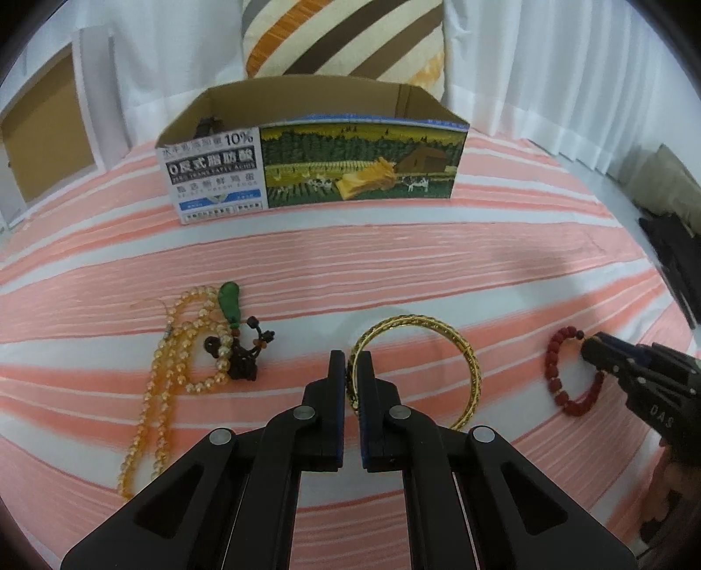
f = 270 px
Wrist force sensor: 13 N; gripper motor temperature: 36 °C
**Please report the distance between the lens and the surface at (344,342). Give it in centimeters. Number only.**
15.2

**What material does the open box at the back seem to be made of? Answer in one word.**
Cardboard

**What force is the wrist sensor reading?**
The wrist force sensor is reading 13 N.

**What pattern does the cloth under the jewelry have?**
It has stripes in pinkish-orange and white.

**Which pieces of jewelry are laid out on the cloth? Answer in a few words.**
Beaded necklace, gold-colored bangle, red beaded bracelet

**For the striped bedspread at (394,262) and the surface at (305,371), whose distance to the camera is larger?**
striped bedspread at (394,262)

